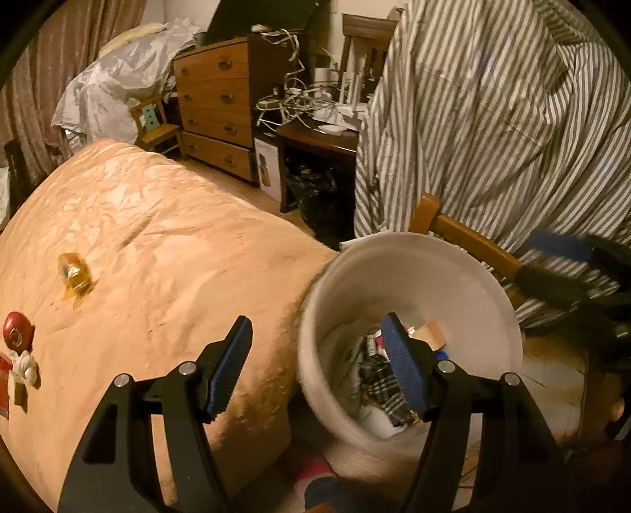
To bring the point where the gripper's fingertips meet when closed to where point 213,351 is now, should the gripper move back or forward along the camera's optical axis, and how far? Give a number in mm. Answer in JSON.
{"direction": "back", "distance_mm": 48}

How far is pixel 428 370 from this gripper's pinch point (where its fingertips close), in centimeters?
7.0

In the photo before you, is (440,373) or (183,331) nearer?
(440,373)

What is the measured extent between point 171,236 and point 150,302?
0.348ft

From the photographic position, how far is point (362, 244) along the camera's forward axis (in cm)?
26.6

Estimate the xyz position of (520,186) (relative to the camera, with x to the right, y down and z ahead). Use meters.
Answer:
(0.535, -0.197, 0.451)

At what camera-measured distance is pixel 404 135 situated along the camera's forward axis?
1.831 ft

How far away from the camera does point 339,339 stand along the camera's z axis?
354 mm

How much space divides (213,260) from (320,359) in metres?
0.196

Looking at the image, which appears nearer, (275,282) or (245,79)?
(275,282)

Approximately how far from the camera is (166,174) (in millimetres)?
419

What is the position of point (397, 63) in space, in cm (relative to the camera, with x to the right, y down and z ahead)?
(21.3, -53.2, 46.5)

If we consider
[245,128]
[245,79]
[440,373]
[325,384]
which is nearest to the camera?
[440,373]

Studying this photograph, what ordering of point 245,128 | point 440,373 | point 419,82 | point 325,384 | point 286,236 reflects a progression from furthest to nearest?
point 245,128 > point 419,82 > point 286,236 > point 325,384 > point 440,373

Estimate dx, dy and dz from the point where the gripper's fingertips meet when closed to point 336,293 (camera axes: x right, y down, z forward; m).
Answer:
(0.021, 0.001, 0.136)

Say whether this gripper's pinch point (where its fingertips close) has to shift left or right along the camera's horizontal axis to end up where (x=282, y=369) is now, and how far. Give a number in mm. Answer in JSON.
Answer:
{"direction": "left", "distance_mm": 38}

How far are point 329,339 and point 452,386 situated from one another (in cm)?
29.4

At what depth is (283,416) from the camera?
0.860ft

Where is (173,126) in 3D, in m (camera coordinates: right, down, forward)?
(-1.085, -1.013, 1.370)

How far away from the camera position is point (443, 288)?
1.031 ft

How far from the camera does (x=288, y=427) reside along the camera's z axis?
11.58 inches

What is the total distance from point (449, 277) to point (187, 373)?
327 mm

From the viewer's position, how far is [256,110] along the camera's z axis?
948 mm

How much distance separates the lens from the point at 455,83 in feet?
1.336

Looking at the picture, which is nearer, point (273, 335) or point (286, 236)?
point (273, 335)

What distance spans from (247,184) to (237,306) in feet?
3.985
